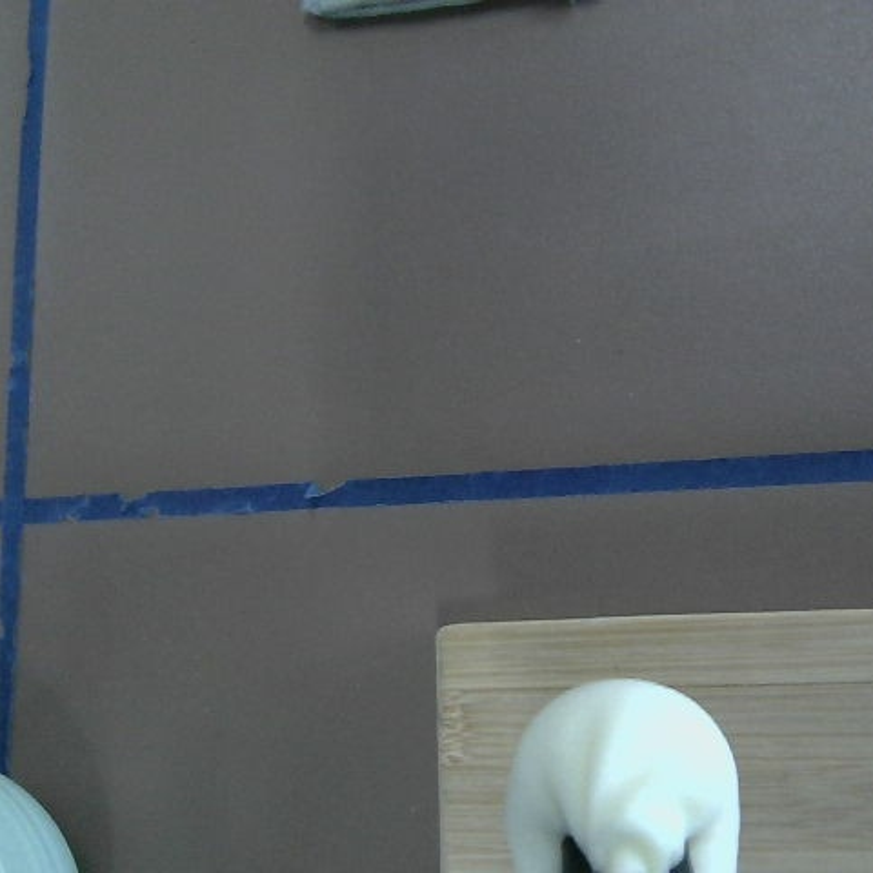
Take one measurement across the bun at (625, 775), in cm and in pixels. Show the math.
True size ≈ 4.1 cm
Edge pixels: (510, 775), (737, 775)
Size in pixels = 737 − 510 = 227 px
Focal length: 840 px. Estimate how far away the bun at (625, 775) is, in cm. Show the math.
Distance from the camera = focal length × true size ÷ size in pixels = 840 × 4.1 ÷ 227 = 15.2 cm
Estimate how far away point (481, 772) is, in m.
0.263
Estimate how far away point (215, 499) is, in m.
0.312
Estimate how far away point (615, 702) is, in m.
0.153
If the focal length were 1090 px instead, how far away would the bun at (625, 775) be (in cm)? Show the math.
Distance from the camera = focal length × true size ÷ size in pixels = 1090 × 4.1 ÷ 227 = 19.7 cm
